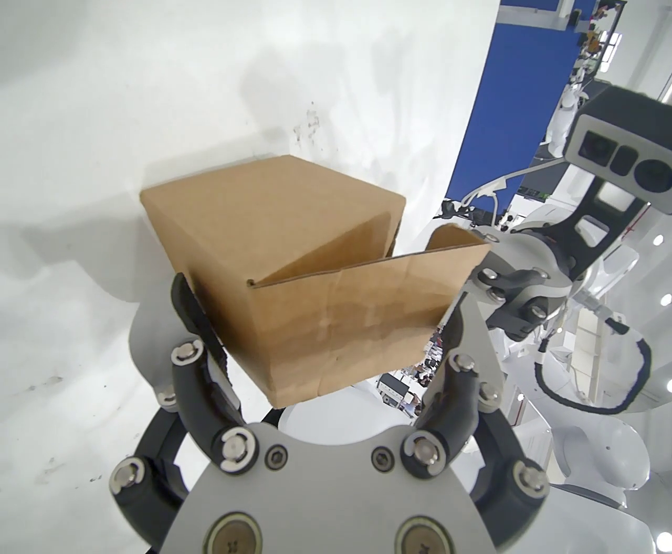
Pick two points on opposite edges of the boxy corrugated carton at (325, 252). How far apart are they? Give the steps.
Physical span ≈ 12.0 cm
Opposite edges: (291, 156), (369, 376)
Apparent span = √((369 − 291)² + (376 − 156)²) = 233 px
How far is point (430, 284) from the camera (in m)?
0.094
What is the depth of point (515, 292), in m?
0.136
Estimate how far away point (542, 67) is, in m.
0.654
